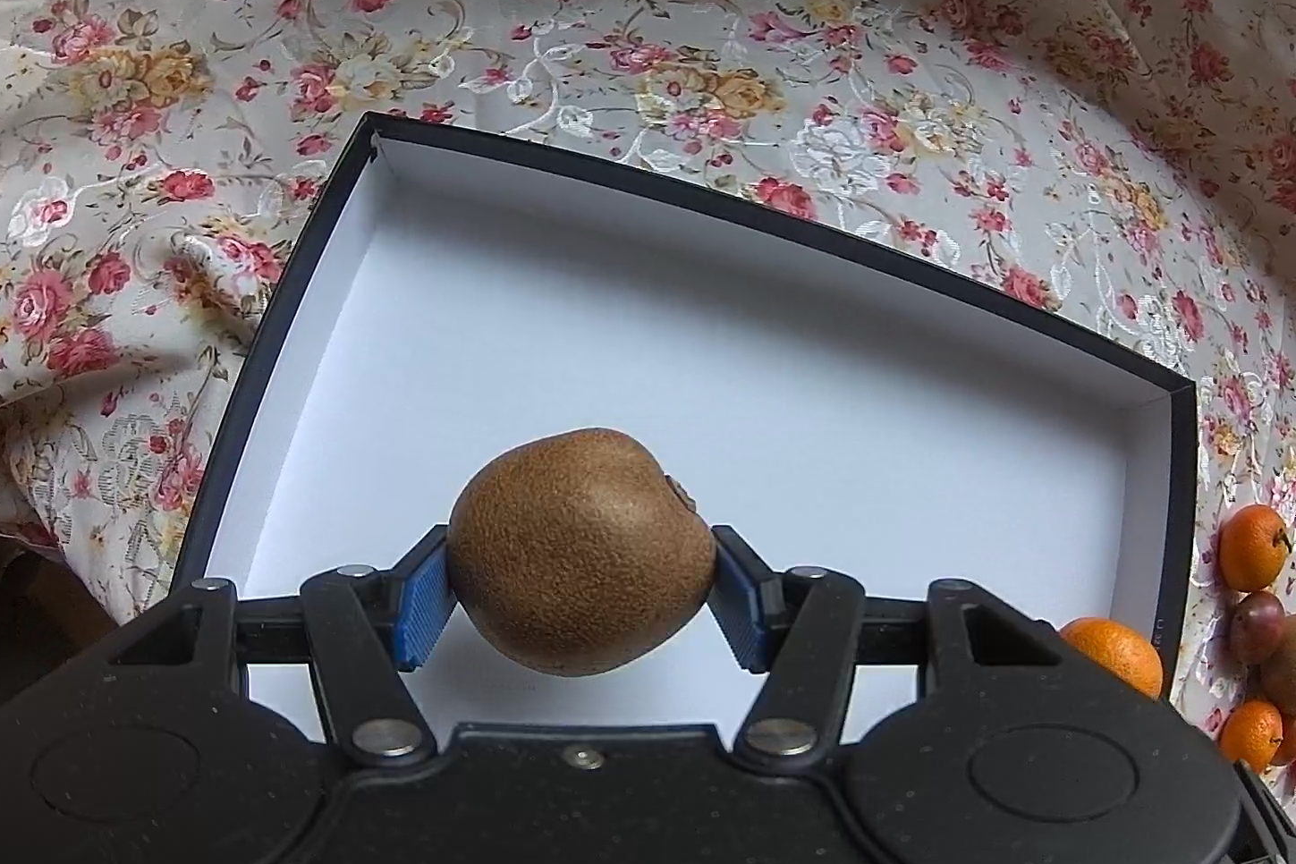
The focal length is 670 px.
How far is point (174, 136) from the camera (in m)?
0.22
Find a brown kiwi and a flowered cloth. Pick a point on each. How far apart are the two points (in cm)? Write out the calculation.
Brown kiwi: at (578, 554), depth ~ 11.4 cm
Flowered cloth: at (995, 41), depth ~ 27.1 cm
Offset in the image plane ~ 30.3 cm
Depth offset = 27.1 - 11.4 = 15.7 cm
Straight-line distance = sqrt(offset in the image plane**2 + depth offset**2) = sqrt(30.3**2 + 15.7**2) = 34.1 cm
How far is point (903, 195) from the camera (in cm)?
24.1
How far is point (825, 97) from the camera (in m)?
0.26
